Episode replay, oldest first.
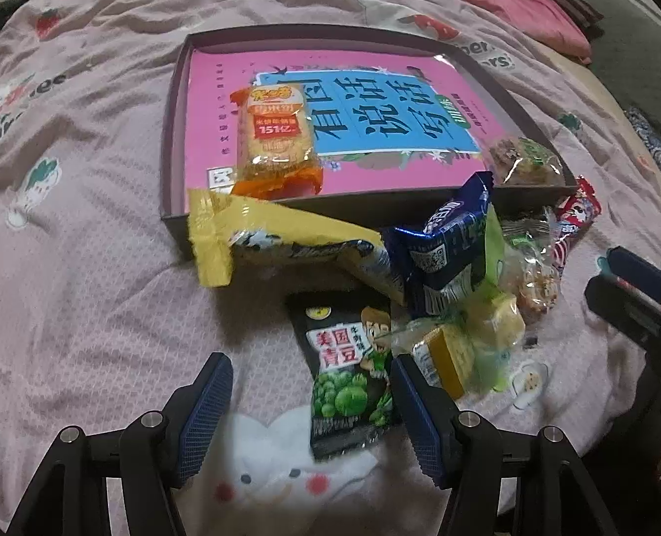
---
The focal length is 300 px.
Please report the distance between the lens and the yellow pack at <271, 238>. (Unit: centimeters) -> roughly 10.4 centimeters
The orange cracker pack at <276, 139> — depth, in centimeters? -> roughly 14.9 centimeters
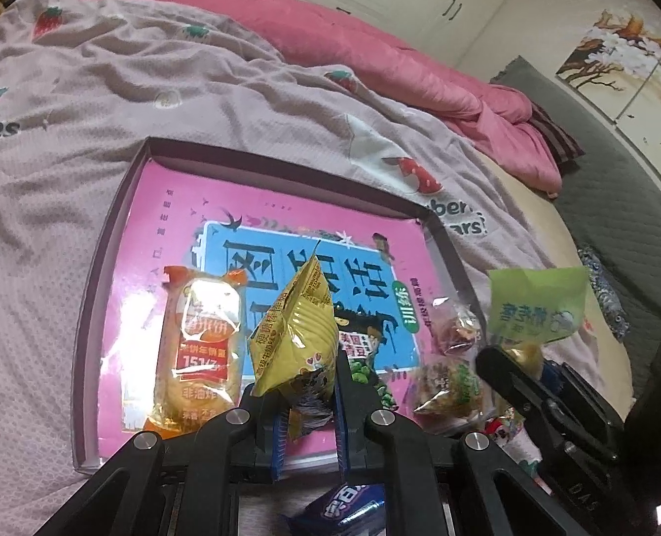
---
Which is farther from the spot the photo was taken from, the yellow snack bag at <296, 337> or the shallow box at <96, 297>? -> the shallow box
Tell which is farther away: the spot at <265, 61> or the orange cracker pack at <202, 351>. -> the spot at <265, 61>
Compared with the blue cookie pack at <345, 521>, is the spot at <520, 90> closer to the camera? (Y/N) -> N
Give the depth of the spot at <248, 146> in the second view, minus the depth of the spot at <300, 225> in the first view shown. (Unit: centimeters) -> 16.3 centimeters
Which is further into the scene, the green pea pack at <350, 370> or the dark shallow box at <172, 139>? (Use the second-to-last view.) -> the dark shallow box
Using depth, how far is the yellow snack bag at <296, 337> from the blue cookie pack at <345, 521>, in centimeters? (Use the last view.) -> roughly 10.0 centimeters
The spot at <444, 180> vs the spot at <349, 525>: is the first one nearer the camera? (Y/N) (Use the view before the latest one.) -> N
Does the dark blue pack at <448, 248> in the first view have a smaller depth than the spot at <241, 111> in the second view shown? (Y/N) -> Y
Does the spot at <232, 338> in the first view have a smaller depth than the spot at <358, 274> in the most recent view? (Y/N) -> Y
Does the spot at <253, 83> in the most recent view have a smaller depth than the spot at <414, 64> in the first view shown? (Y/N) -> N
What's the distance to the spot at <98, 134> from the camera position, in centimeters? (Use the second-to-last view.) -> roughly 17.0 centimeters
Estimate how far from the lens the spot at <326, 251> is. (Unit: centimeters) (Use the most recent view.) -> roughly 24.8 centimeters
